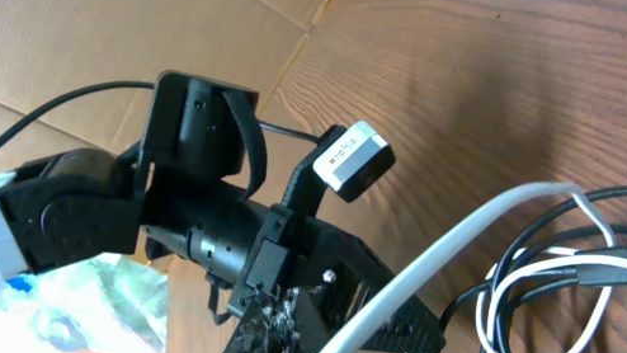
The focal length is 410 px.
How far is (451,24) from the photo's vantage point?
0.412 m

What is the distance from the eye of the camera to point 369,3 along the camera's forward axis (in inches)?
23.37

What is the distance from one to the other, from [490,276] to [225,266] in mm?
156

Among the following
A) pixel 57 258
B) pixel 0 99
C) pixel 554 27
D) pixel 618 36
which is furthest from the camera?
pixel 0 99

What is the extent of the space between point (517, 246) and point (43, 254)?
270mm

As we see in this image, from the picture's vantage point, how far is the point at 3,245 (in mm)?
216

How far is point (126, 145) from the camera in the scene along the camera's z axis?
2.485ft

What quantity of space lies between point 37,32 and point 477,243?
2.392 ft

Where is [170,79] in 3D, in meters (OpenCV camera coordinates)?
(-0.087, -0.059, 0.243)

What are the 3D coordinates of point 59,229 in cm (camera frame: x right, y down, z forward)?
(-14.9, 3.1, 22.6)

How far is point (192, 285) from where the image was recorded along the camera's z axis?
708 millimetres

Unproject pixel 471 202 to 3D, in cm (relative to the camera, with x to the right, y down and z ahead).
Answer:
(11.0, 1.8, 30.1)

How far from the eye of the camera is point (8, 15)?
24.38 inches

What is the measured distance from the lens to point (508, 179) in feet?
0.937

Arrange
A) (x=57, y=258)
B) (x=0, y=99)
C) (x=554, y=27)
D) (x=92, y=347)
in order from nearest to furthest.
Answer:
(x=57, y=258) < (x=554, y=27) < (x=0, y=99) < (x=92, y=347)

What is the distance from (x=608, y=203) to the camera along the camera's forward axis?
0.230m

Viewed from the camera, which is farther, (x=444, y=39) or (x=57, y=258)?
(x=444, y=39)

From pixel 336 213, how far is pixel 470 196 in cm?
15.7

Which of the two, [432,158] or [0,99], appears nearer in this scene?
[432,158]

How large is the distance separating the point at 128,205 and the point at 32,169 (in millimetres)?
74

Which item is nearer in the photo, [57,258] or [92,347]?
[57,258]

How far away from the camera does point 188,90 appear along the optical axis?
0.808 ft

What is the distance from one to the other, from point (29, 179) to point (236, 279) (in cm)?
14.4
